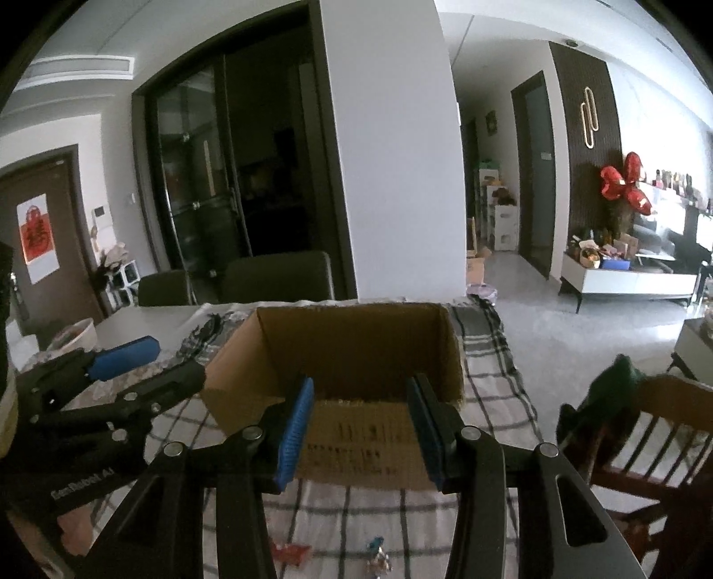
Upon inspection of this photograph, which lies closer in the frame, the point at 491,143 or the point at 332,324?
the point at 332,324

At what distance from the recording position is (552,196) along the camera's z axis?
6.729ft

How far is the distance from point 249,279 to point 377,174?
0.812m

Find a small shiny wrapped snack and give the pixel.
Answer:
(379, 557)

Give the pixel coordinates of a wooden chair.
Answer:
(642,428)

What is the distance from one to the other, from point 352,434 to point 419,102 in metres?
1.362

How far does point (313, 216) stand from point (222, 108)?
960 mm

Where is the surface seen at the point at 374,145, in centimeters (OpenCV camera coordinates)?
(6.7, -76.4, 114.5)

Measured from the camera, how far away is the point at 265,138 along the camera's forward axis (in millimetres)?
1344

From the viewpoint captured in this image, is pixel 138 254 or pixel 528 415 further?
pixel 138 254

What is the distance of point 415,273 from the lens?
1420 millimetres

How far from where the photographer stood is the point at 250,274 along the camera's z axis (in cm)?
78.3

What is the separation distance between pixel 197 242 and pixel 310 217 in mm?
881

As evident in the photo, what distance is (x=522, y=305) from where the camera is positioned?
1.921 metres

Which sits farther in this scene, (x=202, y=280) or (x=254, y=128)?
(x=202, y=280)

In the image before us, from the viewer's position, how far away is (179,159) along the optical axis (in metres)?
1.387

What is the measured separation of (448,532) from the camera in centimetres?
19.0

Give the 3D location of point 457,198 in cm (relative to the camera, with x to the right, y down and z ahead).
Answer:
(47.1, -52.7, 120.5)

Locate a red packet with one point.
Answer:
[290,552]

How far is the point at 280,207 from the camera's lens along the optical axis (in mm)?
1545
